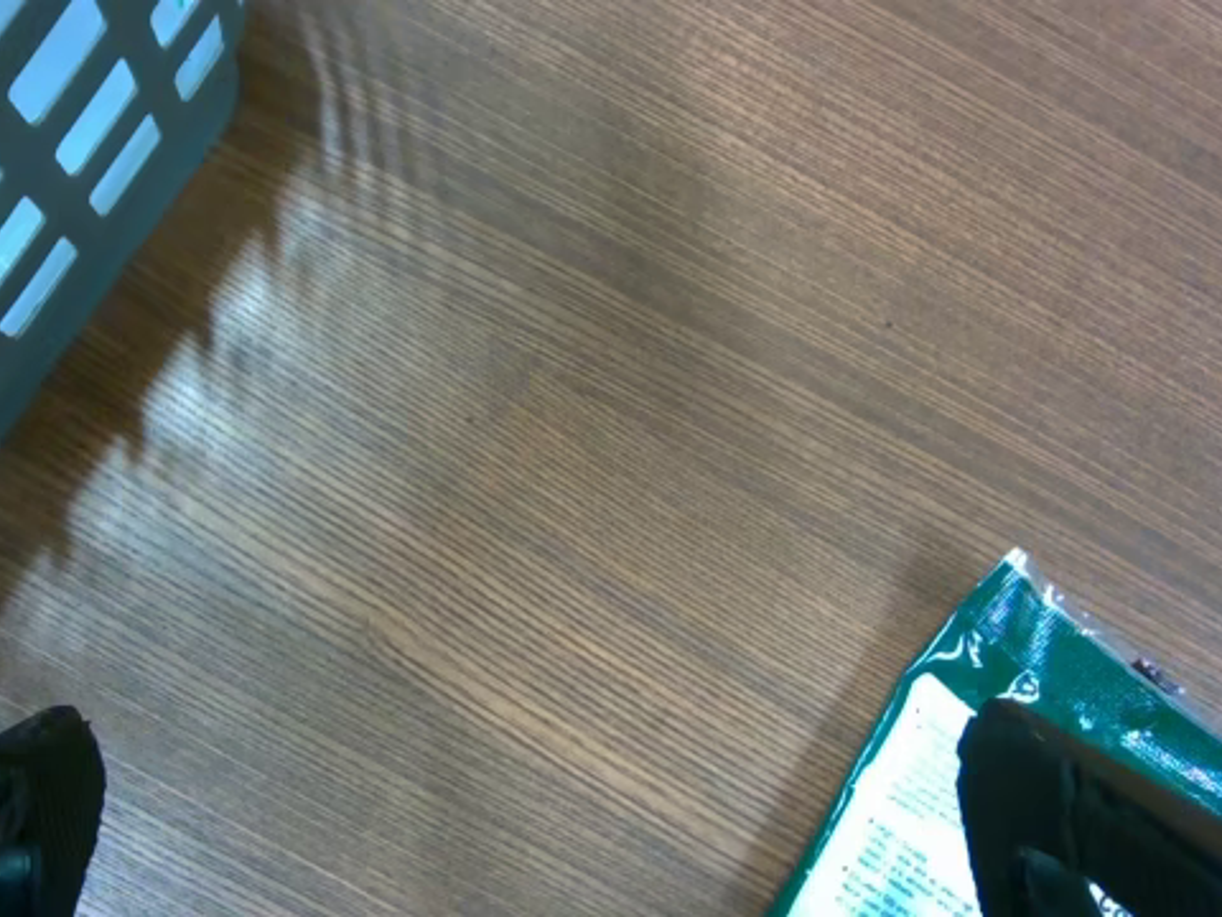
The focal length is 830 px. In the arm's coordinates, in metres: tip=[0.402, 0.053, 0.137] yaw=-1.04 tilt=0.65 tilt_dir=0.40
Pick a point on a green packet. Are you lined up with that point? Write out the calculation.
Green packet: pixel (1019, 648)
Where the gripper would land if it went straight down: (477, 669)
Gap right in the image ≈ 0.163 m
Gap up in the image ≈ 0.007 m
Image right, in the arm's axes = (cos(yaw), sin(yaw)) = (cos(-1.04), sin(-1.04)) = (0.506, -0.862)
Image up, in the arm's axes = (-sin(yaw), cos(yaw)) = (0.862, 0.506)
Move = gap right * image right + gap up * image up = 0.163 * (0.506, -0.862) + 0.007 * (0.862, 0.506) = (0.089, -0.137) m
Goal = tip + move = (0.402, 0.053) + (0.089, -0.137) = (0.491, -0.084) m
Length of the move = sqrt(0.089^2 + (-0.137)^2) = 0.163 m
Lined up (within 0.02 m)? 0.163 >= 0.02, so no
